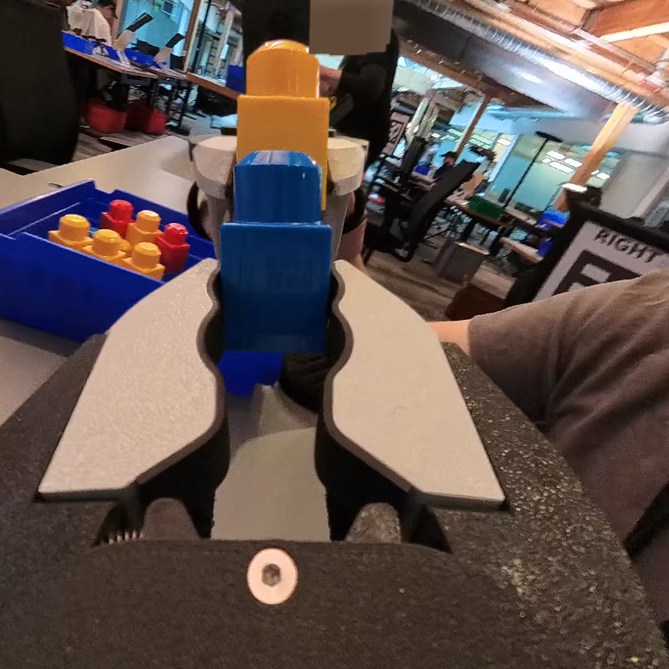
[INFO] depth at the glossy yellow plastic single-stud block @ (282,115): 4 inches.
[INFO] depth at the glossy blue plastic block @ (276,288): 4 inches.
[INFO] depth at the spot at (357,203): 9 inches.
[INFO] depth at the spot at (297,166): 4 inches.
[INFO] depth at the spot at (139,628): 2 inches.
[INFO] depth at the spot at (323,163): 5 inches.
